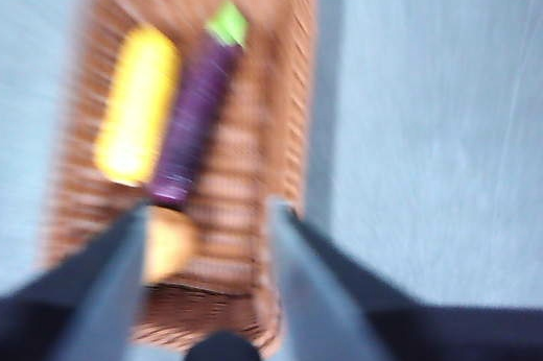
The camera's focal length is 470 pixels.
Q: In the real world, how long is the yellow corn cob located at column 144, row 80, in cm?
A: 13.4 cm.
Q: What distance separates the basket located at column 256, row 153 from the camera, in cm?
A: 40.5 cm.
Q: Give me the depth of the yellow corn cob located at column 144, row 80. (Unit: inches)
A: 15.7 in.
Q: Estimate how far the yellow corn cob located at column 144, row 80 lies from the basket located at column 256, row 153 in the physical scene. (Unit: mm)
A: 114 mm.
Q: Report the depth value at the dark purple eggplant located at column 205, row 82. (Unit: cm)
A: 38.8 cm.
